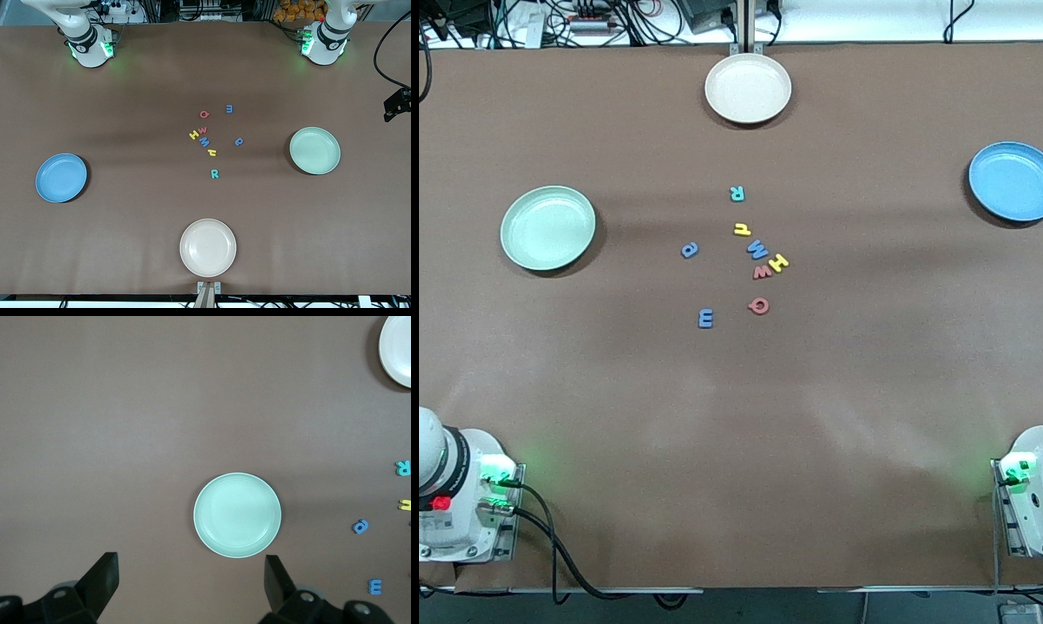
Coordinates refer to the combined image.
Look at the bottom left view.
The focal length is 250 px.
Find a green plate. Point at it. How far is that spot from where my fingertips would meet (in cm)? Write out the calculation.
Where the fingertips would meet: at (191, 567), depth ≈ 16.4 cm
Green plate: at (237, 515), depth ≈ 58.8 cm
Ahead = object depth - fingertip depth = 58.8 - 16.4 = 42.4 cm
Right of the fingertips ≈ 8.2 cm
Down from the fingertips ≈ 4.0 cm
Straight-line distance = √(ahead² + right² + down²) = √(42.4² + 8.2² + 4.0²) = 43.4 cm
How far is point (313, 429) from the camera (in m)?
0.573
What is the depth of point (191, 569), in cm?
60.6
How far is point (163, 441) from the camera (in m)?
0.583
